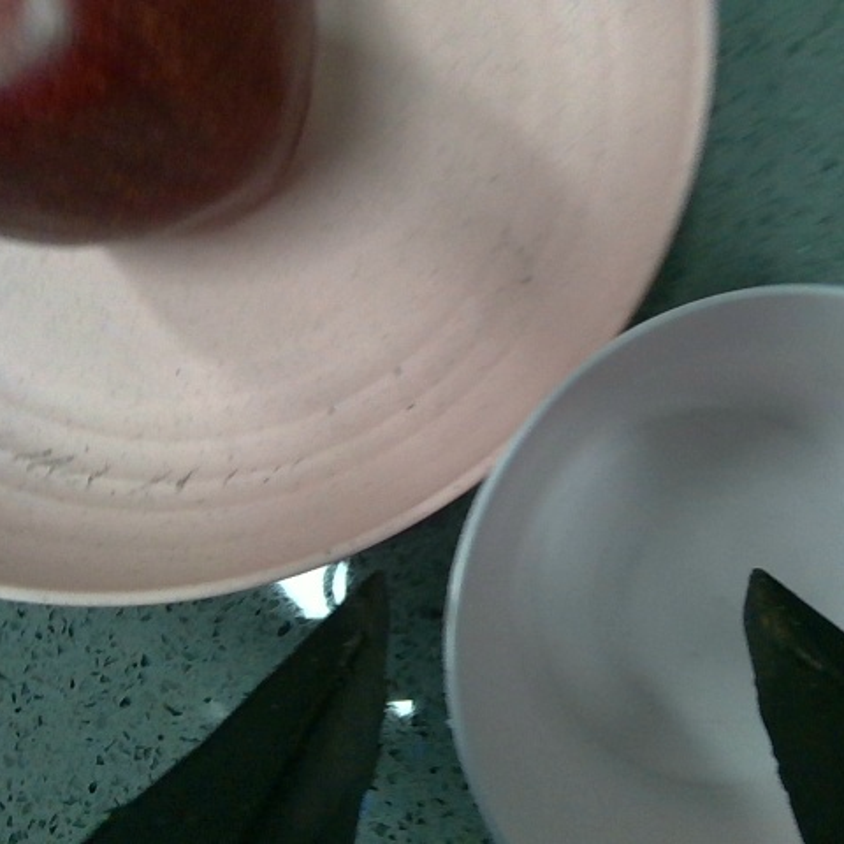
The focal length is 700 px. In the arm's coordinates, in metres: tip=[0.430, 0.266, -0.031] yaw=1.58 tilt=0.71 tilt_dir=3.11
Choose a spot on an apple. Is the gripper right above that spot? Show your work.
Apple: at (95, 122)
Where the gripper would land: (526, 579)
Gap right in the picture: about -0.064 m
Gap up in the picture: about 0.062 m
Picture right, in the arm's axes = (cos(yaw), sin(yaw)) = (cos(1.58), sin(1.58)) = (-0.009, 1.000)
Picture up, in the arm's axes = (-sin(yaw), cos(yaw)) = (-1.000, -0.009)
Move = gap right * picture right + gap up * picture up = -0.064 * (-0.009, 1.000) + 0.062 * (-1.000, -0.009) = (-0.061, -0.065) m
Goal = tip + move = (0.430, 0.266) + (-0.061, -0.065) = (0.369, 0.201) m
Distance to move = sqrt((-0.061)^2 + (-0.065)^2) = 0.089 m
Lined up (within 0.02 m)? 0.089 >= 0.02, so no
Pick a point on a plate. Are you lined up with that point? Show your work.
Plate: at (208, 414)
Where the gripper would land: (526, 579)
Gap right in the picture: about -0.070 m
Gap up in the picture: about 0.035 m
Picture right, in the arm's axes = (cos(yaw), sin(yaw)) = (cos(1.58), sin(1.58)) = (-0.009, 1.000)
Picture up, in the arm's axes = (-sin(yaw), cos(yaw)) = (-1.000, -0.009)
Move = gap right * picture right + gap up * picture up = -0.070 * (-0.009, 1.000) + 0.035 * (-1.000, -0.009) = (-0.034, -0.070) m
Goal = tip + move = (0.430, 0.266) + (-0.034, -0.070) = (0.396, 0.196) m
Distance to move = sqrt((-0.034)^2 + (-0.070)^2) = 0.078 m
Lined up (within 0.02 m)? 0.078 >= 0.02, so no
